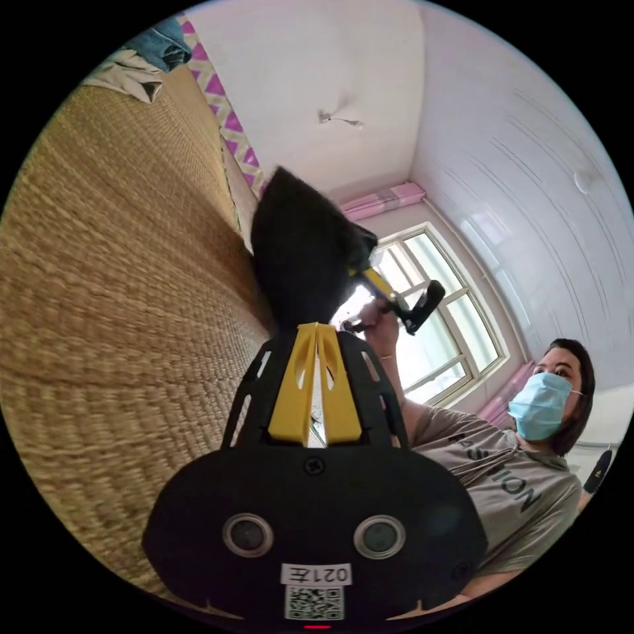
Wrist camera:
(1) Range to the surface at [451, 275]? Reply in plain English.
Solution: Somewhere near 9.5 ft.
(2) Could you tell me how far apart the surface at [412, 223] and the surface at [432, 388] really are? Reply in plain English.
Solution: Straight line: 9.9 ft.
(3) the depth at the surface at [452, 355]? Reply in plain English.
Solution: About 8.7 ft.
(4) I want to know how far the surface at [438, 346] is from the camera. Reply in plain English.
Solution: Roughly 9.0 ft from the viewpoint.
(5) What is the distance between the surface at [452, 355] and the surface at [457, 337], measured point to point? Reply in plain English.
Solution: Around 1.0 ft, point to point.
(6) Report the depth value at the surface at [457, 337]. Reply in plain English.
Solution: About 8.7 ft from the camera.
